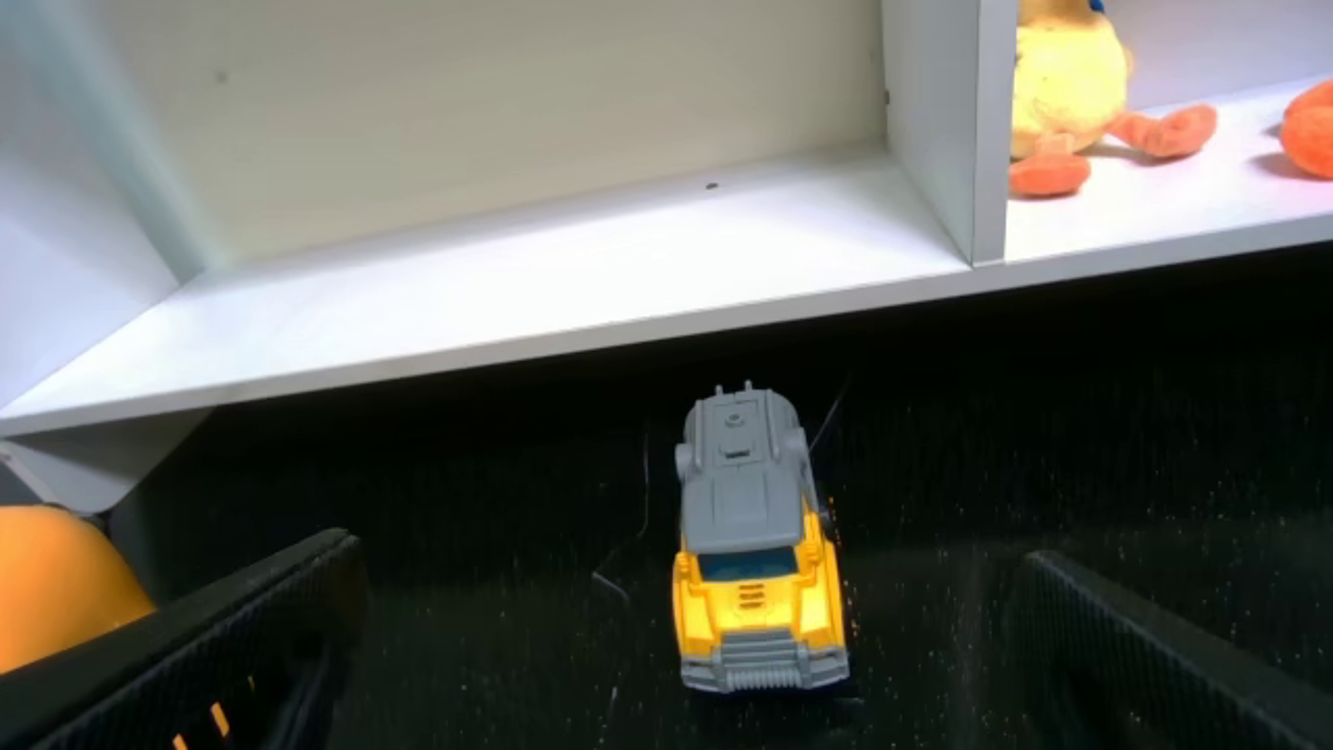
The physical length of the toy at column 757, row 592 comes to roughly 10.5 cm.
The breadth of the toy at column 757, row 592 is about 5.0 cm.
